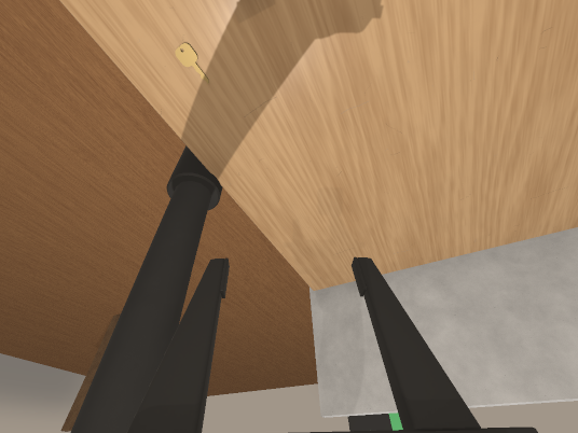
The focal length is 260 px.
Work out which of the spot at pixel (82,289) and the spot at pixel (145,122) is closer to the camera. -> spot at pixel (145,122)
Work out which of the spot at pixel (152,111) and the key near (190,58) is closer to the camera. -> key near (190,58)
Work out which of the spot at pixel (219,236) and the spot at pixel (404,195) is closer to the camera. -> spot at pixel (404,195)
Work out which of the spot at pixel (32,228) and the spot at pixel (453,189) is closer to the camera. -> spot at pixel (453,189)
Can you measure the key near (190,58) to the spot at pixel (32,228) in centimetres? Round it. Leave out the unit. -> 181
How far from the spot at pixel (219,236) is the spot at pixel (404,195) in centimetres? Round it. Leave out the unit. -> 124
